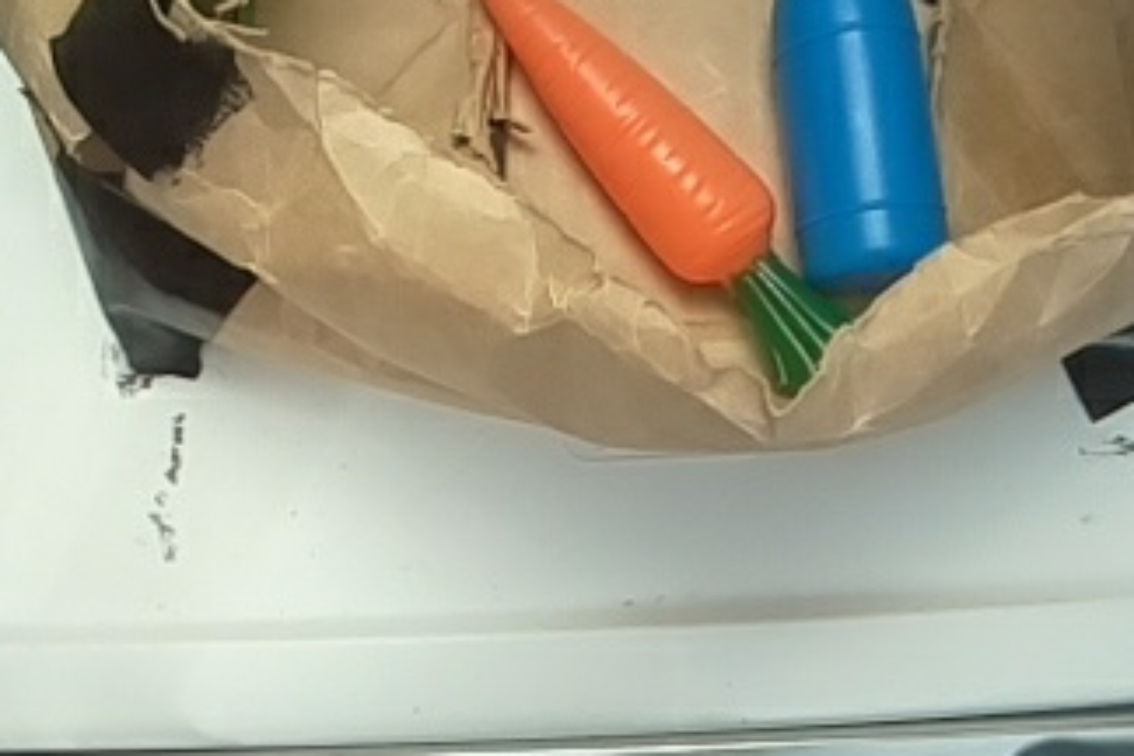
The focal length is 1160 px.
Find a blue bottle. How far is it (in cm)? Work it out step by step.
Pixel: (845, 26)
Edges: (776, 64), (919, 45)
Apparent size = sqrt((919 - 776)**2 + (64 - 45)**2) = 144 px
Real size ~ 3.1 cm
Distance = focal length * real size / apparent size = 1160 * 3.1 / 144 = 25.0 cm
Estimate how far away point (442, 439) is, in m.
0.284
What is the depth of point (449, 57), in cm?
28.4
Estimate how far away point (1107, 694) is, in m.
0.276
